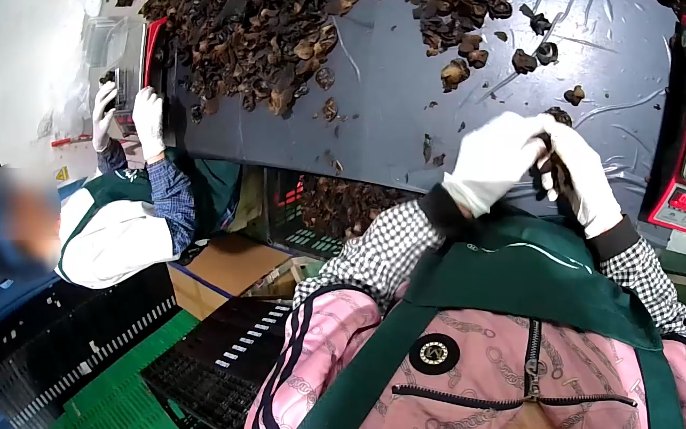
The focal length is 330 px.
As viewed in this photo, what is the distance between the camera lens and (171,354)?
941 mm

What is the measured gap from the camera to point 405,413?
0.154 m

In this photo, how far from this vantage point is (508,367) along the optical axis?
0.176 m

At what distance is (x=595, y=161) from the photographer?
0.305m

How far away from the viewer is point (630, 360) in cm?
15.5

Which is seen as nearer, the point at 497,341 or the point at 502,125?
the point at 497,341

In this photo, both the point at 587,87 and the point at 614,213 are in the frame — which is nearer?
the point at 614,213

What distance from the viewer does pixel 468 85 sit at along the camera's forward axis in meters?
0.431

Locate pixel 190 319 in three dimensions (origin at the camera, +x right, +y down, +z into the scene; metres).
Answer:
(-0.843, 0.543, 1.562)

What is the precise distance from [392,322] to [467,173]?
8.26 inches

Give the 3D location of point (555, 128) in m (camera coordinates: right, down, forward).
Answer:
(0.258, -0.110, 0.333)

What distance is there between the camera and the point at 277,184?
102.2 centimetres

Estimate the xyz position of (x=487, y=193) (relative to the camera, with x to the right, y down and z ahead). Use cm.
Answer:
(16.2, -2.4, 34.3)

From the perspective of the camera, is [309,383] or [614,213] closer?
[309,383]

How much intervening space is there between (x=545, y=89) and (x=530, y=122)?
0.102 m

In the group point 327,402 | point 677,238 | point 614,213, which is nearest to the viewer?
point 327,402

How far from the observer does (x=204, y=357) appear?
2.946 feet

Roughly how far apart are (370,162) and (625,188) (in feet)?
1.392

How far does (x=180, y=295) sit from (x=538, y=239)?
69.39 inches

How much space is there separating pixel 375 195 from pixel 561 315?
712 millimetres

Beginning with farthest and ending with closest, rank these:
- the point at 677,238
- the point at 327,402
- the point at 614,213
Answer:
the point at 677,238 → the point at 614,213 → the point at 327,402

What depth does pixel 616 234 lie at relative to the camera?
0.919 feet

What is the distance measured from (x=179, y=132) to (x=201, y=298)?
1.011 metres
